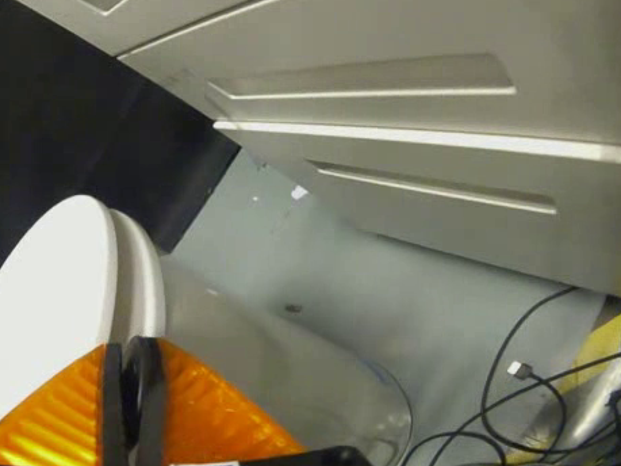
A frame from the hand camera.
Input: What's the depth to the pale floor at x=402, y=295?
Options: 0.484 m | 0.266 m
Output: 0.484 m
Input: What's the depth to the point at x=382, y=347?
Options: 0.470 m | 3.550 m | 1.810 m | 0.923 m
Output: 0.470 m
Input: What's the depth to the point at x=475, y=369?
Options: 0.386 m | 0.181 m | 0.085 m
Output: 0.386 m
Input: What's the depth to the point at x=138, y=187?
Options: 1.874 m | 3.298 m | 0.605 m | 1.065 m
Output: 1.065 m
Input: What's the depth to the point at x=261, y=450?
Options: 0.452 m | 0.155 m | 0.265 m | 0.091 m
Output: 0.091 m
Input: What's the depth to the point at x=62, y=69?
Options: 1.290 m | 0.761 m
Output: 0.761 m
